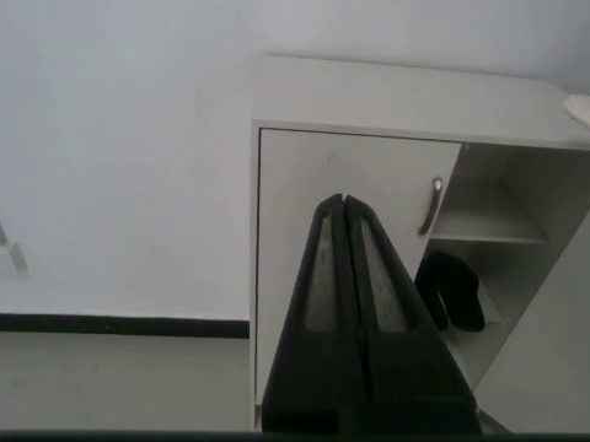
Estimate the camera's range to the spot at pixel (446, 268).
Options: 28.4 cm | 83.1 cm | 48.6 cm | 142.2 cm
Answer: 83.1 cm
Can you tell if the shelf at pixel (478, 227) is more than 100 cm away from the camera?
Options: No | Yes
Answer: No
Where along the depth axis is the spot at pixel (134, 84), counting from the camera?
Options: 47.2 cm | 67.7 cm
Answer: 67.7 cm
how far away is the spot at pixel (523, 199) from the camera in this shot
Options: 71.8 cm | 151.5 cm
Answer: 71.8 cm
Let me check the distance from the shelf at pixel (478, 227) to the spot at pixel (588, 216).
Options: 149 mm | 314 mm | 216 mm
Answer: 149 mm
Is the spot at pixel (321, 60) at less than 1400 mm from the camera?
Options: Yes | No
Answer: Yes
